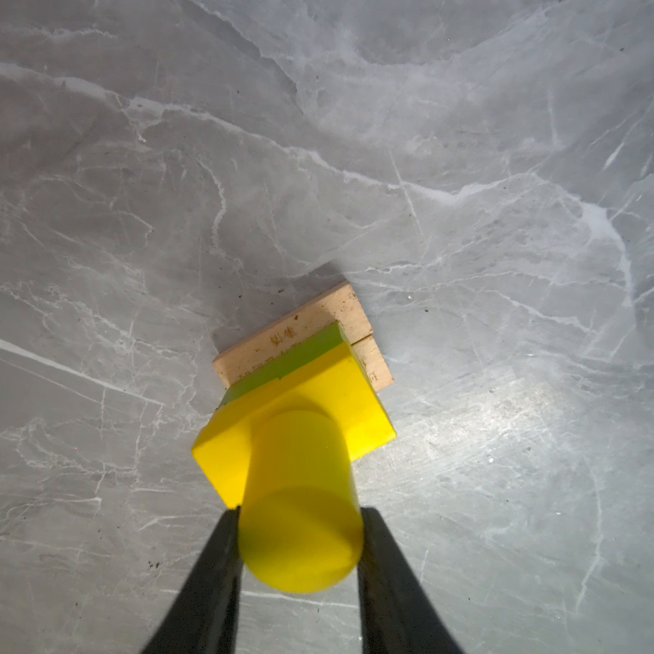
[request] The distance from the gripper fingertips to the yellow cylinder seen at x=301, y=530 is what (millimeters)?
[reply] 14 millimeters, roughly.
